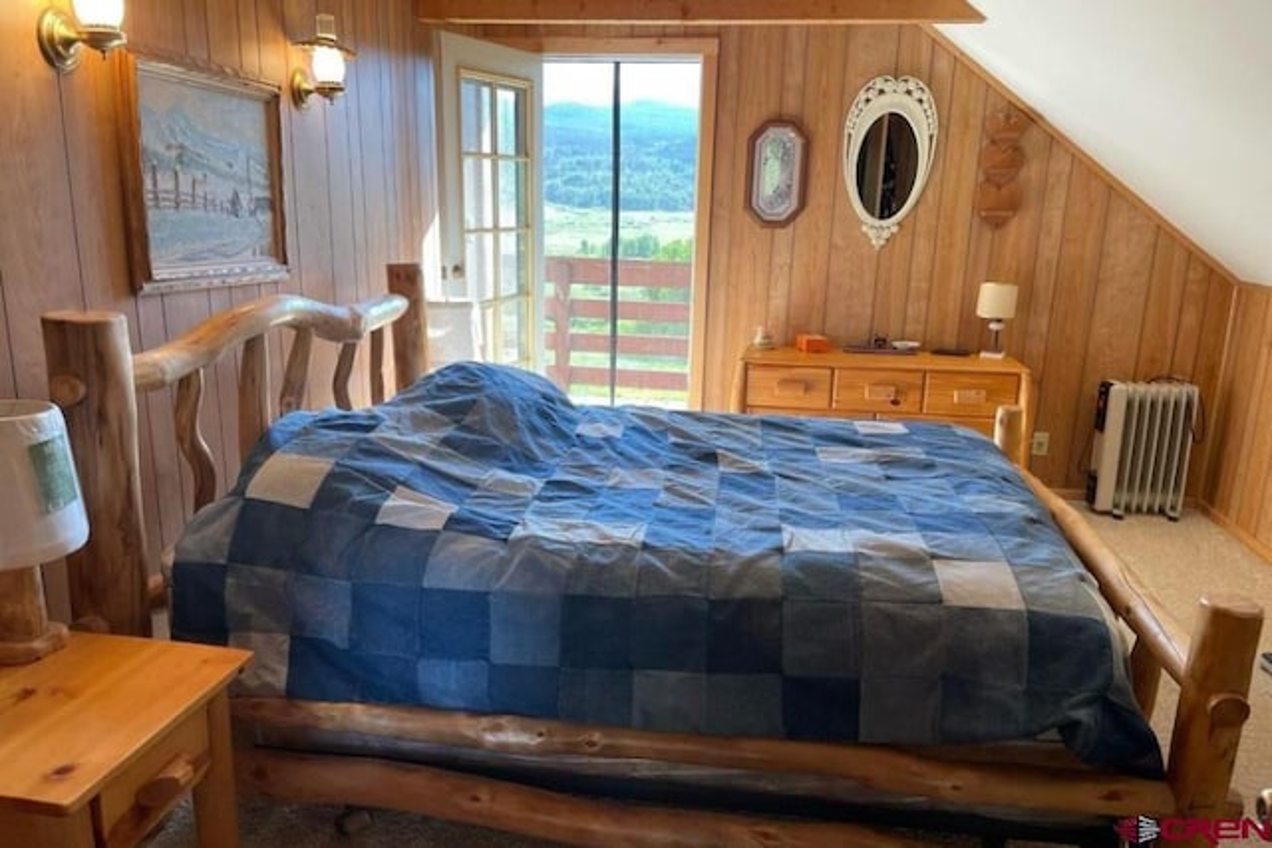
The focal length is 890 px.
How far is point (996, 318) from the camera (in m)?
3.857
